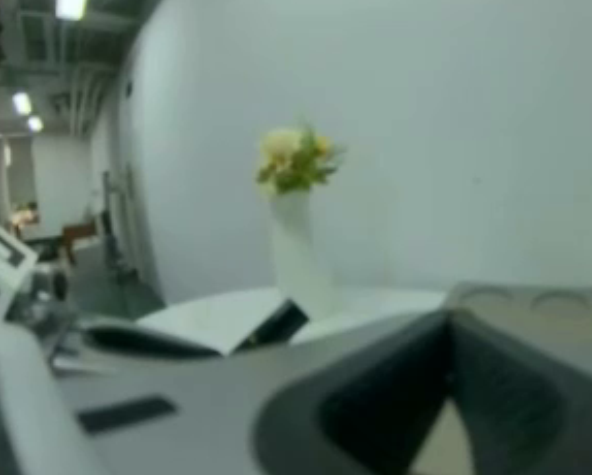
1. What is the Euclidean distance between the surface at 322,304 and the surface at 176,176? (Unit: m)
1.472
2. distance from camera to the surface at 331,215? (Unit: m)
0.808
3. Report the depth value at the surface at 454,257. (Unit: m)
0.545
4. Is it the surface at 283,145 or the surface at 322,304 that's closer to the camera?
surface at 283,145
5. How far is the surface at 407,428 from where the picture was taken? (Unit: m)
0.089
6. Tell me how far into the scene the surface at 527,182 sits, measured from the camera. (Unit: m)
0.396
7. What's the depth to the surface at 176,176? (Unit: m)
1.806
